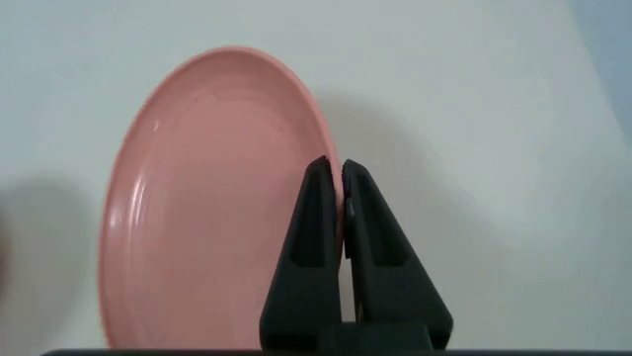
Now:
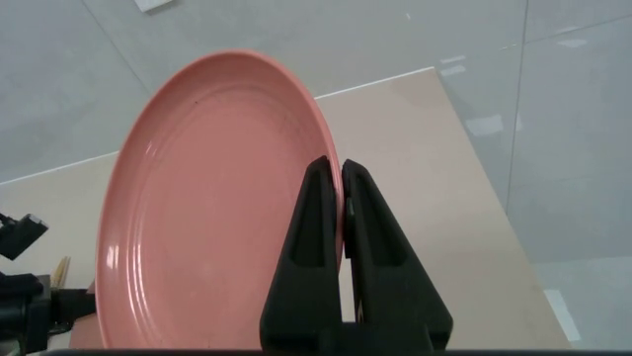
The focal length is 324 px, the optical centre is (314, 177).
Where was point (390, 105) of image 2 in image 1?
out of view
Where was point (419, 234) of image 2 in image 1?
[429, 184]
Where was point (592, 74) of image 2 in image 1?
out of view
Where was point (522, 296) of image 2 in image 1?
out of view
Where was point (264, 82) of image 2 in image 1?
moved
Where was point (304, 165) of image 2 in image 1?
moved
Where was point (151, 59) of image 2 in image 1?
out of view
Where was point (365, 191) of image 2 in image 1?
on the gripper
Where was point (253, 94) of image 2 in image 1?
moved
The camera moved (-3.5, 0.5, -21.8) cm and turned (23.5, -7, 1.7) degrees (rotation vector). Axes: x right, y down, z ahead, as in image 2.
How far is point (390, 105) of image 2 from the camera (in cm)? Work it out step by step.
Same point in image 1: out of view, so can't triangulate
Depth ≈ 59.0 cm
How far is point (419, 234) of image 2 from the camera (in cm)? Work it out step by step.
Same point in image 1: (429, 184)
Lens distortion: small
With the camera's turn undone = (429, 184) rotated by (-23.5, 7, -1.7) degrees = (493, 326)
Shift in y = 326 - 234 = 92 px
Pixels from centre = 326 - 177 = 149 px
Depth = (focal length * move down - pixels from centre * move ahead) / shift = (324 * 0.5 - 149 * (-21.8)) / 92 = (162 - (-3248.2)) / 92 = 3410.2 / 92 = 37.1 cm
